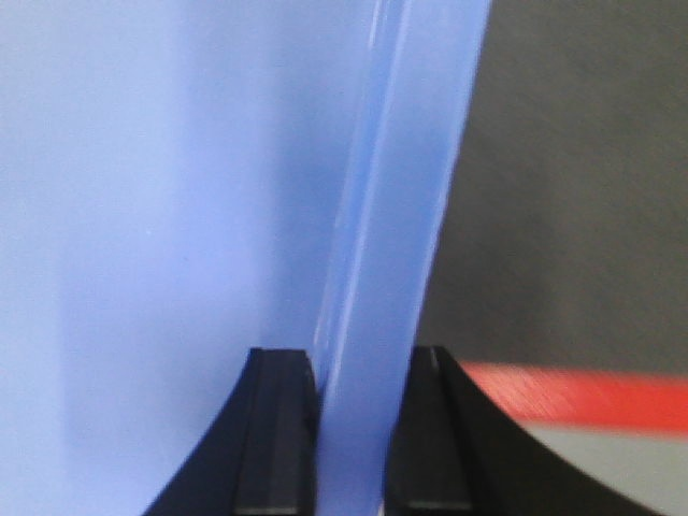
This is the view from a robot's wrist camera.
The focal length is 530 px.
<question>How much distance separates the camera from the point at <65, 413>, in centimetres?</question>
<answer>16.1 centimetres</answer>
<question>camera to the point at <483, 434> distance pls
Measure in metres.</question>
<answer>0.078 metres</answer>
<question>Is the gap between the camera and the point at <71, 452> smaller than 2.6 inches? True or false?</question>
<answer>false</answer>
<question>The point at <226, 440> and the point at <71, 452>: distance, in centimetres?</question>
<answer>11.1 centimetres</answer>
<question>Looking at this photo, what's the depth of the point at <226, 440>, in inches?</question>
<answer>3.2 inches</answer>
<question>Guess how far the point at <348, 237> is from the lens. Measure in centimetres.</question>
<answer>10.0 centimetres</answer>
